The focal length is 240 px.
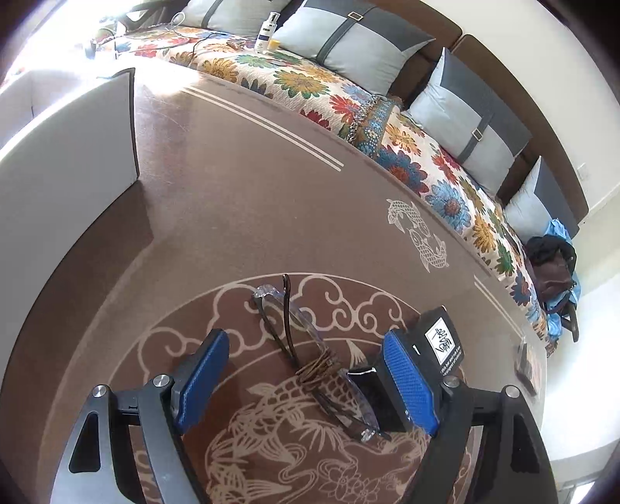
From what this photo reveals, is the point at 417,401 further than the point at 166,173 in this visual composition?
No

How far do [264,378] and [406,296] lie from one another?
15.4 centimetres

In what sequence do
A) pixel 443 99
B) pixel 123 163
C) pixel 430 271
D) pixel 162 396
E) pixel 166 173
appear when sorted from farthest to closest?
pixel 443 99
pixel 430 271
pixel 166 173
pixel 123 163
pixel 162 396

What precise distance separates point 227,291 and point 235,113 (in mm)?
224

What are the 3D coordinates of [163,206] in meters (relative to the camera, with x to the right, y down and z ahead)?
(-0.109, -0.049, 0.159)

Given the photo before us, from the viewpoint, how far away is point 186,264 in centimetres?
15.0

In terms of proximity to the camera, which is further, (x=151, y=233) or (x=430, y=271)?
(x=430, y=271)

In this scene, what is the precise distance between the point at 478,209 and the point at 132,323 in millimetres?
905

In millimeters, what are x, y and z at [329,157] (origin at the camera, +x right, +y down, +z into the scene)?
(30, -134, 265)

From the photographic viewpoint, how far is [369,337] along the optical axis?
0.18m

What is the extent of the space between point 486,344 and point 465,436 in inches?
11.87

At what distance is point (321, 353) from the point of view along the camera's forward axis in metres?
0.16

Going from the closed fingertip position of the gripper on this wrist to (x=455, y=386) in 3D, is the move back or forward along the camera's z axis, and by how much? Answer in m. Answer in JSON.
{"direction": "back", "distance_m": 0.066}

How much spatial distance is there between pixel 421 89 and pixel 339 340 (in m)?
1.06

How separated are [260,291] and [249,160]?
0.436ft

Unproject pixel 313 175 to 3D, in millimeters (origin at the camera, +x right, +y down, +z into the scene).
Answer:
(10, -99, 239)

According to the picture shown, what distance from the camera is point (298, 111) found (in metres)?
0.51

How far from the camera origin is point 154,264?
140 mm

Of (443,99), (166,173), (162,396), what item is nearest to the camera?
(162,396)

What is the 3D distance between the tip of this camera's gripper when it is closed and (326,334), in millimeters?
44

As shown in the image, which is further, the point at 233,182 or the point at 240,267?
the point at 233,182

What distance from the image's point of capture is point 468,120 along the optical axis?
633 mm

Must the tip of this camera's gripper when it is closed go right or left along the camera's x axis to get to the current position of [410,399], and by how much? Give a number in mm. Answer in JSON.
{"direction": "right", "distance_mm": 42}

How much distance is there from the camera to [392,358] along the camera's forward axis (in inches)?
4.06

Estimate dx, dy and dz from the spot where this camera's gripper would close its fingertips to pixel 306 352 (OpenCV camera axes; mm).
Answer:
(2, 22, 27)

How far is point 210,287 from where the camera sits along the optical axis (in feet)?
0.49

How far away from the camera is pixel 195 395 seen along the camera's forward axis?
2.80 inches
